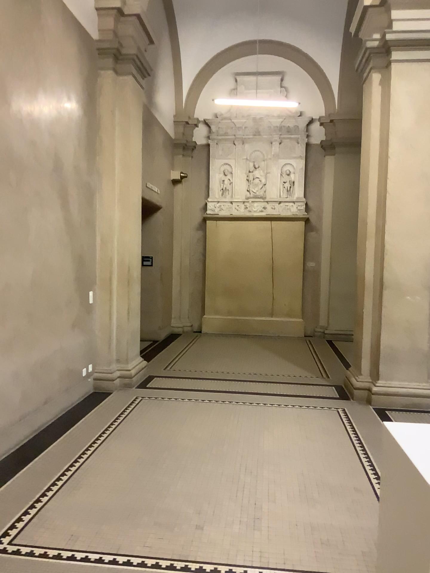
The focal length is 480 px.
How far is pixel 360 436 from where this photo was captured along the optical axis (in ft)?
14.3

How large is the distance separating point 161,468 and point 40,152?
300 centimetres

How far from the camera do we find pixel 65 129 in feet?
16.4

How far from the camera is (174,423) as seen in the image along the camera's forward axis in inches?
181

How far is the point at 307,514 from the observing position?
9.98ft

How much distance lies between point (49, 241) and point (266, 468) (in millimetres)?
2874

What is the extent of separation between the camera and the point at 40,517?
2.96m

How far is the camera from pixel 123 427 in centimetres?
445

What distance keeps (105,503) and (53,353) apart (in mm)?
2056

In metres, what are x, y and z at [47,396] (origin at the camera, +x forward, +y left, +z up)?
(4.68, 1.64, -1.14)

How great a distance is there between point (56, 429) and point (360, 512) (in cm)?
271

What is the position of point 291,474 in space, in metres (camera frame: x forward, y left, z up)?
(3.60, -0.58, -1.47)

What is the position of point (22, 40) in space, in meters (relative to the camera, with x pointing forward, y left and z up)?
(4.02, 1.62, 2.03)

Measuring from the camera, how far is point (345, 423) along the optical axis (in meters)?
4.75

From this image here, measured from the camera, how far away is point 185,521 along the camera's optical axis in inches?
116

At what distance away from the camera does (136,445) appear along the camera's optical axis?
4047 millimetres
